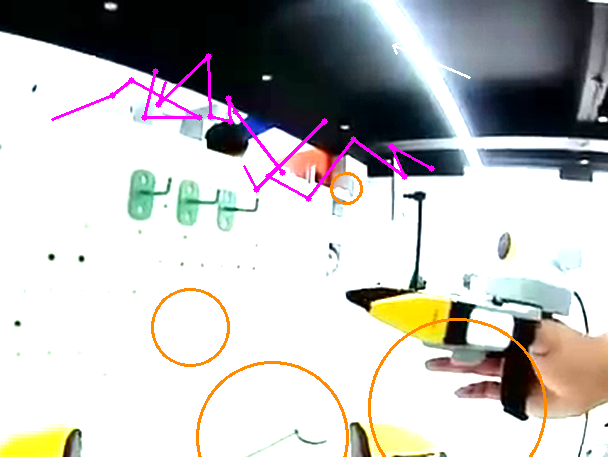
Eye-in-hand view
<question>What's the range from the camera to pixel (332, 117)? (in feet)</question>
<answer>Around 13.8 feet.</answer>
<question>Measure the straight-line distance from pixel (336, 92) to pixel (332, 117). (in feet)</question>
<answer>That's roughly 1.7 feet.</answer>
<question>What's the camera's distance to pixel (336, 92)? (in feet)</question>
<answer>Roughly 12.1 feet.</answer>
